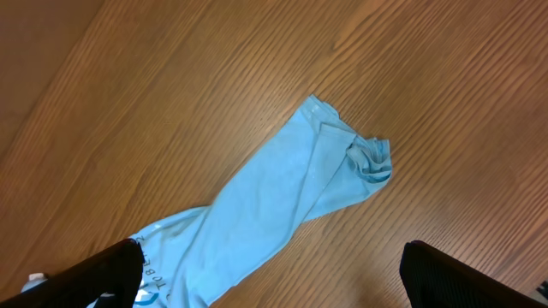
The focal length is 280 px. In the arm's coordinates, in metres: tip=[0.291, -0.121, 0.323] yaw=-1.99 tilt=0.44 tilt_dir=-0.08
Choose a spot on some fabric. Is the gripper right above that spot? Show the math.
Fabric: at (318, 169)
Where the gripper would land: (306, 173)
Gap right in the image ≈ 0.018 m
Gap up in the image ≈ 0.006 m
Image right, in the arm's axes = (cos(yaw), sin(yaw)) = (cos(-1.99), sin(-1.99)) = (-0.407, -0.913)
Image up, in the arm's axes = (-sin(yaw), cos(yaw)) = (0.913, -0.407)
Move = gap right · image right + gap up · image up = 0.018 · (-0.407, -0.913) + 0.006 · (0.913, -0.407) = (-0.002, -0.019) m
Goal = tip + move = (0.291, -0.121) + (-0.002, -0.019) = (0.289, -0.140) m
Distance to move = √((-0.002)² + (-0.019)²) = 0.019 m
Lined up (within 0.02 m)? 0.019 < 0.02, so yes
